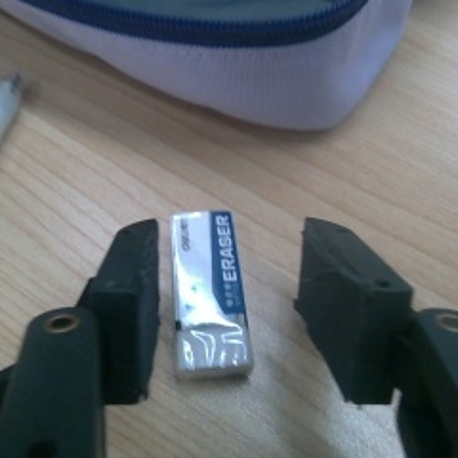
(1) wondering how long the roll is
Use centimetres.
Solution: No roll in this image
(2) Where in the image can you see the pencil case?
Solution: (222, 65)
